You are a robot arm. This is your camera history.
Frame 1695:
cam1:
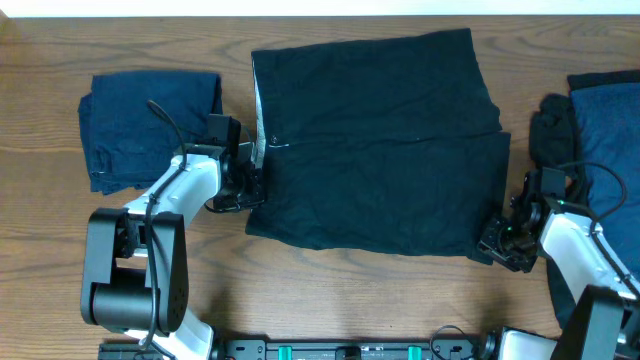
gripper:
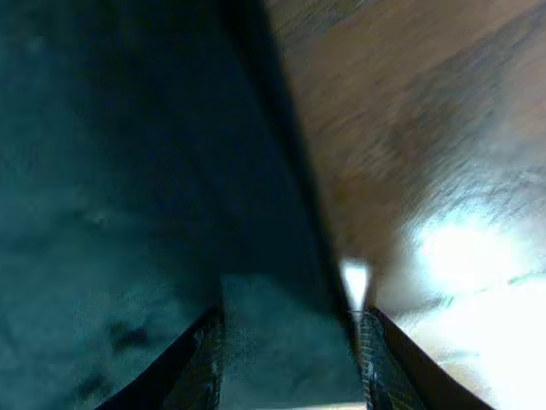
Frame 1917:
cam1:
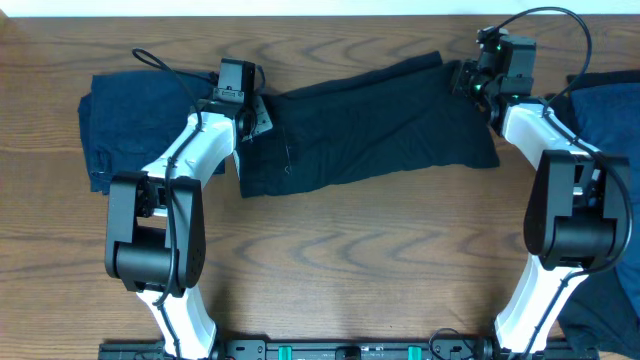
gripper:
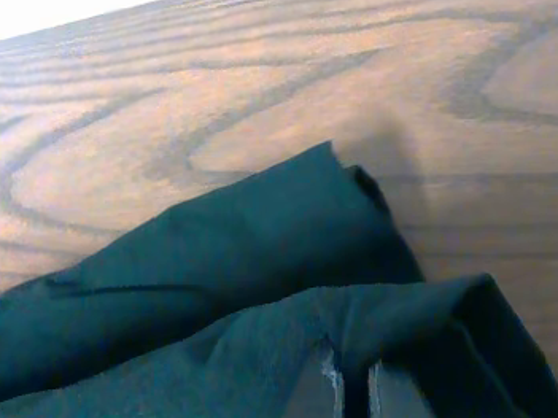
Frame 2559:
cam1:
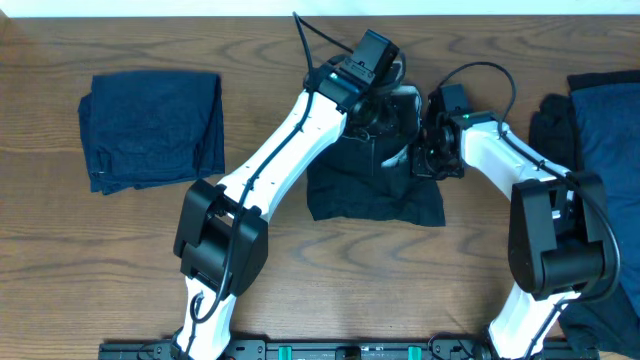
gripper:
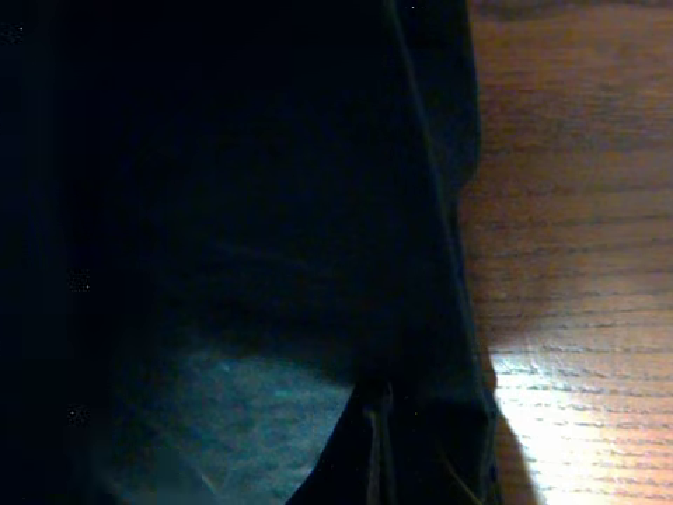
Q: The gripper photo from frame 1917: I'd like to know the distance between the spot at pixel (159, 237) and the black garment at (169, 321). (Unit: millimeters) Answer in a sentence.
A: The direct distance between the spot at pixel (159, 237) and the black garment at (169, 321) works out to 35 mm.
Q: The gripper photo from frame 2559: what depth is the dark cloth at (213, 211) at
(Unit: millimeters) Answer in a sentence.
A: The depth at the dark cloth at (213, 211) is 90 mm.
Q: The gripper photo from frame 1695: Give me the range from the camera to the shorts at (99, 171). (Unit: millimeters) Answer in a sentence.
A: The z-distance from the camera to the shorts at (99, 171) is 88 mm.
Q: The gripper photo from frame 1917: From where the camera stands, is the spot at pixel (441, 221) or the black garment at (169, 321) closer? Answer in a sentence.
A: Between the spot at pixel (441, 221) and the black garment at (169, 321), the one closer to the camera is the spot at pixel (441, 221).
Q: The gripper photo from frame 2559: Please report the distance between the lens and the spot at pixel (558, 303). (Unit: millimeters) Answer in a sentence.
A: Seen from the camera, the spot at pixel (558, 303) lies at a depth of 81 mm.
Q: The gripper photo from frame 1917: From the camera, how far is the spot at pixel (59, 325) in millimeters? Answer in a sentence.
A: Seen from the camera, the spot at pixel (59, 325) lies at a depth of 231 mm.
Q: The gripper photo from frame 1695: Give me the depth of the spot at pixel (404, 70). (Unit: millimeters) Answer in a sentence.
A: Along the camera's viewing axis, the spot at pixel (404, 70) is 66 mm out.
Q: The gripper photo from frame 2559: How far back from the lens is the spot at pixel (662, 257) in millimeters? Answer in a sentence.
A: Relative to the camera, the spot at pixel (662, 257) sits at a depth of 73 mm.
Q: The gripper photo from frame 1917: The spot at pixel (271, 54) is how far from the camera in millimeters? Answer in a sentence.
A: From the lens, the spot at pixel (271, 54) is about 242 mm away.
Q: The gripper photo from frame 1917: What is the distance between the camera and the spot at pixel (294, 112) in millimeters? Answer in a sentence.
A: The spot at pixel (294, 112) sits 224 mm from the camera.
